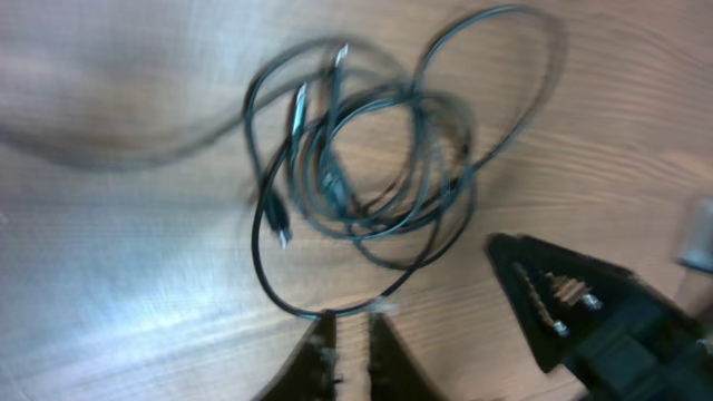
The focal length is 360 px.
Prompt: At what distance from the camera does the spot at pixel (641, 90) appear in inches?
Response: 16.1

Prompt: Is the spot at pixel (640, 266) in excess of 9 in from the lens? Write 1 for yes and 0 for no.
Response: 1

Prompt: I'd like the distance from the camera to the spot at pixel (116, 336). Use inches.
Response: 9.5

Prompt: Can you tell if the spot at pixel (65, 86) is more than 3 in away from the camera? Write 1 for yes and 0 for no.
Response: 1

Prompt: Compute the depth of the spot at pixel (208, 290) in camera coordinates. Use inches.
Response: 10.2

